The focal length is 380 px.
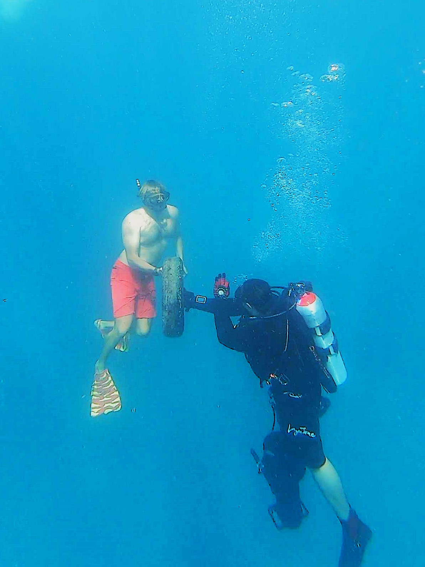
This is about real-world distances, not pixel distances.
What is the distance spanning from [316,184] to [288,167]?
0.95 m

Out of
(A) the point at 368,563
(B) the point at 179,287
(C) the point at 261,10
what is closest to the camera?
(B) the point at 179,287

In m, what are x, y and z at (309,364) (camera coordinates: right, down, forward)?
(0.85, 0.71, 3.32)

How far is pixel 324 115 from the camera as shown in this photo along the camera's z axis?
32.1 feet

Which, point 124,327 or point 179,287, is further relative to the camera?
point 124,327

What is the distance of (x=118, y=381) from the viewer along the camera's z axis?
862cm

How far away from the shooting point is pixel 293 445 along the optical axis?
147 inches

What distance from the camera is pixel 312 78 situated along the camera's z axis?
10062 millimetres

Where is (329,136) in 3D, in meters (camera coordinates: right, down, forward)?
(3.40, -4.27, 10.91)

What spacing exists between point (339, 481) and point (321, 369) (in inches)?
53.7

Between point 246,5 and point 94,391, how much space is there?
9.53 meters

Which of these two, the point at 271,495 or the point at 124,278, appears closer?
the point at 124,278

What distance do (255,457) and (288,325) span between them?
8.30 ft

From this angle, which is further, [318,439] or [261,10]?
[261,10]

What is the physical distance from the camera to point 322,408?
3947mm

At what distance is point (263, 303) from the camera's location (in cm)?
289

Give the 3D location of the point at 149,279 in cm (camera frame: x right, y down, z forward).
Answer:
(-93, -7, 561)

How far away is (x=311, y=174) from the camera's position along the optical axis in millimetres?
10602

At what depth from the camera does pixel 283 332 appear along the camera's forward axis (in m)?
2.98

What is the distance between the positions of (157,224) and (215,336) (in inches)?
183

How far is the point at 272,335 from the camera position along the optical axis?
9.84 ft

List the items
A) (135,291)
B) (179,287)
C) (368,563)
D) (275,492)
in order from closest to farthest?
(179,287)
(275,492)
(135,291)
(368,563)

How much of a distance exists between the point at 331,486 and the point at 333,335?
157 cm
